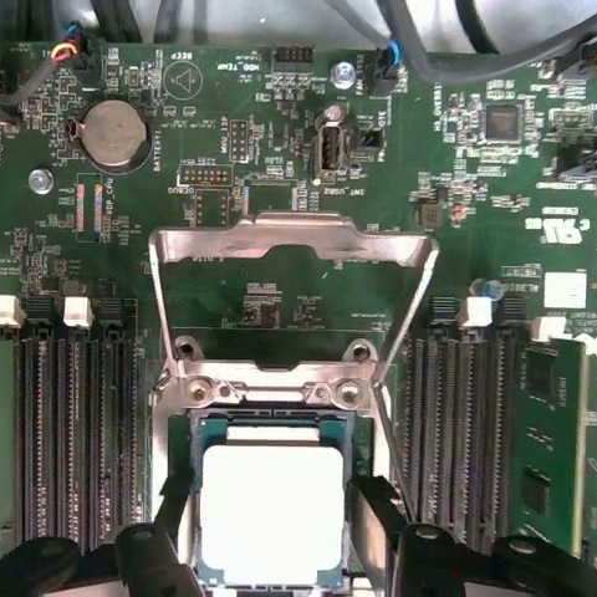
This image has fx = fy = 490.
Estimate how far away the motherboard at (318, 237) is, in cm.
15.4
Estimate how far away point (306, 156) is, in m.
0.157
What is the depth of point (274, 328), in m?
0.158
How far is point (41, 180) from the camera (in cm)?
15.4
